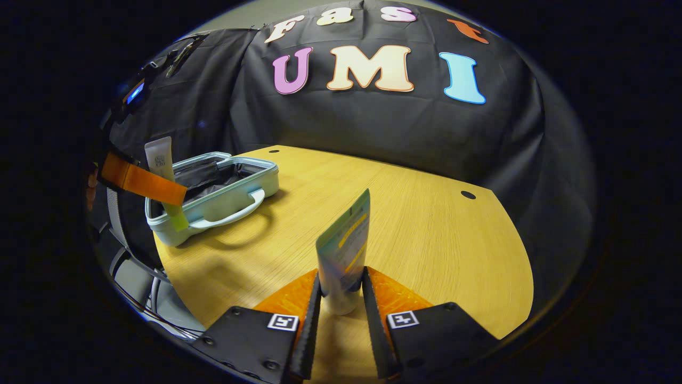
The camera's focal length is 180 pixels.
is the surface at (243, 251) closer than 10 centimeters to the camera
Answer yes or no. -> No
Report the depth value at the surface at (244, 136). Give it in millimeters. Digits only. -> 905
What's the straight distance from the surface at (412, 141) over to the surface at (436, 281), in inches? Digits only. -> 22.9
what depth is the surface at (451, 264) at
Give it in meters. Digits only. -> 0.220
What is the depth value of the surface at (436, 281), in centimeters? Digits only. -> 19.3
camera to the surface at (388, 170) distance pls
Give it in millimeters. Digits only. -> 602
